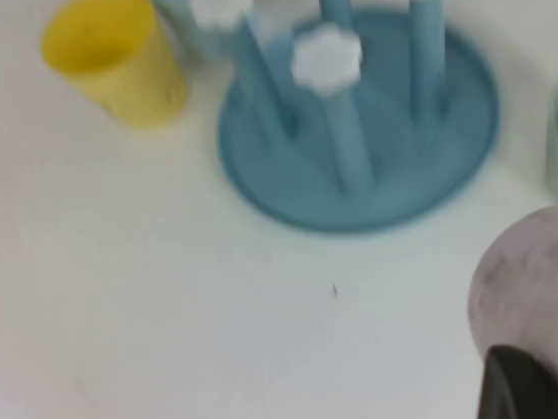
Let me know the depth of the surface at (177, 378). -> I'd say 14.6 in.
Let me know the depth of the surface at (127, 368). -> I'd say 15.0 in.
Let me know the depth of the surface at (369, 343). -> I'd say 13.8 in.
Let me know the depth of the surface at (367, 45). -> I'd say 17.7 in.
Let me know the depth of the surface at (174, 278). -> I'd say 15.7 in.
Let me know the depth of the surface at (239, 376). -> I'd say 14.2 in.
